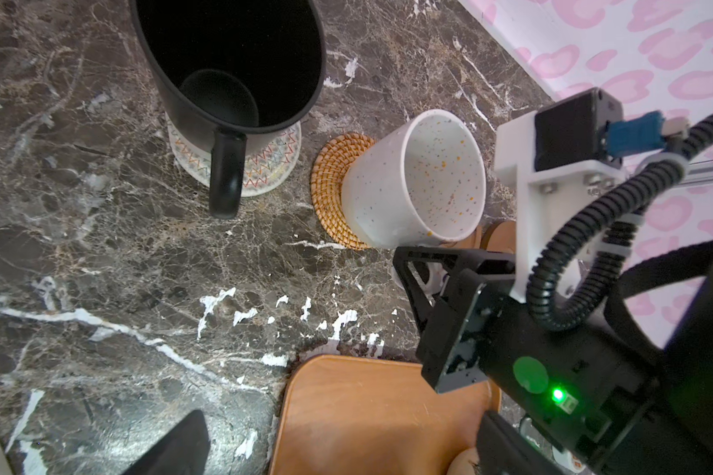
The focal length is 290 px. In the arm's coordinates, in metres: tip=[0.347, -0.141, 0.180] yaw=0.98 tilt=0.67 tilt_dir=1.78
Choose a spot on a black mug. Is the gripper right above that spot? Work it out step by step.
Black mug: at (236, 57)
Where the gripper would land: (236, 325)
Error right in the image ≈ -0.007 m
Error up in the image ≈ 0.186 m
Image right, in the arm's axes = (cos(yaw), sin(yaw)) = (cos(0.98), sin(0.98)) = (0.557, 0.830)
Image up, in the arm's axes = (-sin(yaw), cos(yaw)) = (-0.830, 0.557)
Move = error right × image right + error up × image up = -0.007 × (0.557, 0.830) + 0.186 × (-0.830, 0.557) = (-0.158, 0.098) m
Target = tip + move = (0.347, -0.141) + (-0.158, 0.098) = (0.189, -0.043) m
Distance to move = √((-0.158)² + 0.098²) = 0.186 m
Lined up (within 0.02 m)? 0.186 ≥ 0.02, so no
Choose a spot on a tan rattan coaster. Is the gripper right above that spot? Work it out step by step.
Tan rattan coaster: at (338, 154)
Where the gripper would land: (236, 325)
Error right in the image ≈ 0.092 m
Error up in the image ≈ 0.145 m
Image right, in the arm's axes = (cos(yaw), sin(yaw)) = (cos(0.98), sin(0.98)) = (0.557, 0.830)
Image up, in the arm's axes = (-sin(yaw), cos(yaw)) = (-0.830, 0.557)
Move = error right × image right + error up × image up = 0.092 × (0.557, 0.830) + 0.145 × (-0.830, 0.557) = (-0.069, 0.157) m
Target = tip + move = (0.347, -0.141) + (-0.069, 0.157) = (0.278, 0.016) m
Distance to move = √((-0.069)² + 0.157²) = 0.171 m
Lined up (within 0.02 m)? 0.171 ≥ 0.02, so no
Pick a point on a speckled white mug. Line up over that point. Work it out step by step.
Speckled white mug: at (416, 183)
Where the gripper would land: (236, 325)
Error right in the image ≈ 0.160 m
Error up in the image ≈ 0.121 m
Image right, in the arm's axes = (cos(yaw), sin(yaw)) = (cos(0.98), sin(0.98)) = (0.557, 0.830)
Image up, in the arm's axes = (-sin(yaw), cos(yaw)) = (-0.830, 0.557)
Move = error right × image right + error up × image up = 0.160 × (0.557, 0.830) + 0.121 × (-0.830, 0.557) = (-0.011, 0.200) m
Target = tip + move = (0.347, -0.141) + (-0.011, 0.200) = (0.336, 0.059) m
Distance to move = √((-0.011)² + 0.200²) = 0.200 m
Lined up before the move (within 0.02 m)? 0.200 ≥ 0.02, so no
